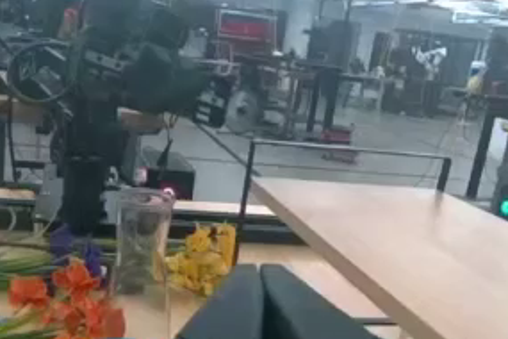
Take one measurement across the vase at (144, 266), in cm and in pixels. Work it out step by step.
Real span ≈ 4.6 cm
Edge pixels: (115, 266), (165, 267)
Span in pixels = sqrt((165 - 115)^2 + (267 - 266)^2) = 50 px
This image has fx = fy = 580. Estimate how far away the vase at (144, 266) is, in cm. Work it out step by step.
Distance from the camera = focal length * real span / span in pixels = 580 * 4.6 / 50 = 53.4 cm
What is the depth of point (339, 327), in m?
0.078
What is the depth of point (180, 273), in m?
0.603
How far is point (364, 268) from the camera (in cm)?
33.7
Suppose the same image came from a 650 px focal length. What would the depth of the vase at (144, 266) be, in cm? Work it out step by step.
Distance from the camera = focal length * real span / span in pixels = 650 * 4.6 / 50 = 59.8 cm
